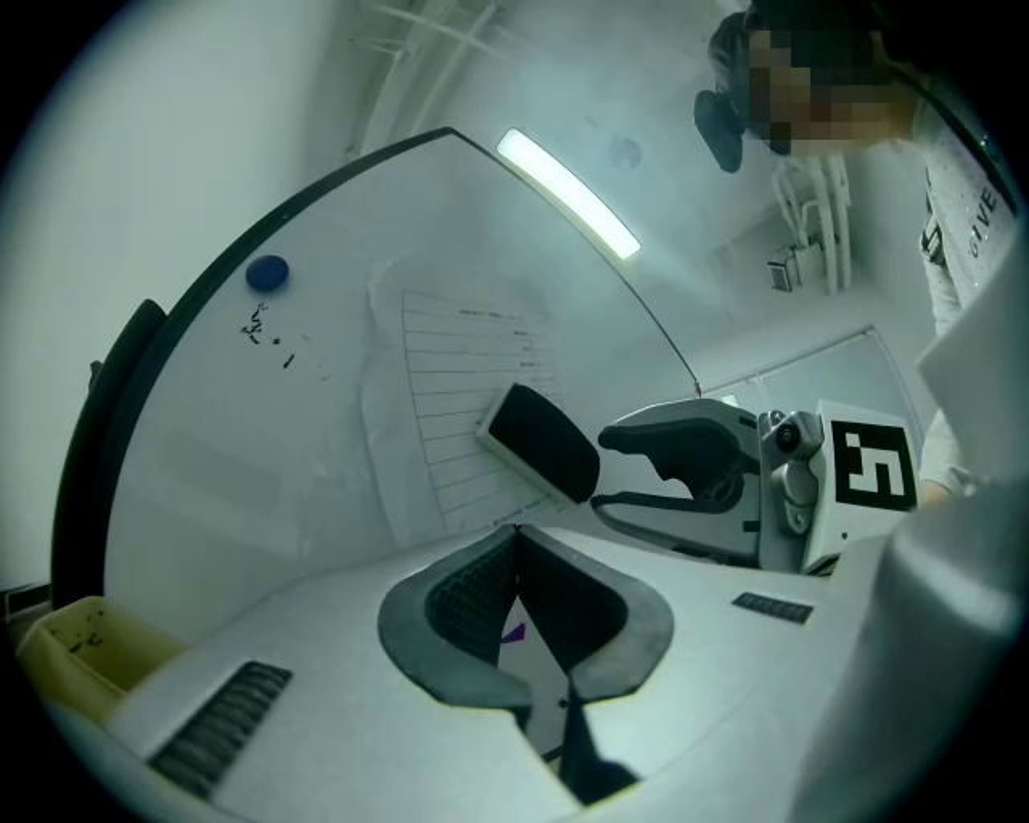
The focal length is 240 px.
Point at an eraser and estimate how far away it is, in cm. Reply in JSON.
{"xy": [523, 429], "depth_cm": 17.4}
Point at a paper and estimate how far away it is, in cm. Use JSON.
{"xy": [441, 360], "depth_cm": 17.5}
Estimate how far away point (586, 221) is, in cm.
132.7
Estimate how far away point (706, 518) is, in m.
0.105
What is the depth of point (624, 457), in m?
0.309
